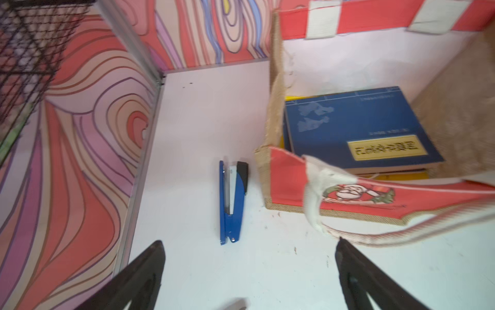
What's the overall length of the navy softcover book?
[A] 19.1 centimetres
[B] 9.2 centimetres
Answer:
A
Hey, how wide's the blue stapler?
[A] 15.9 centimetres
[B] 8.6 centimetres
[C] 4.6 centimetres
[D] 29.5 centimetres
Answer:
C
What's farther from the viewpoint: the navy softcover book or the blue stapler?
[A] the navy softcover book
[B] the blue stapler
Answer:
B
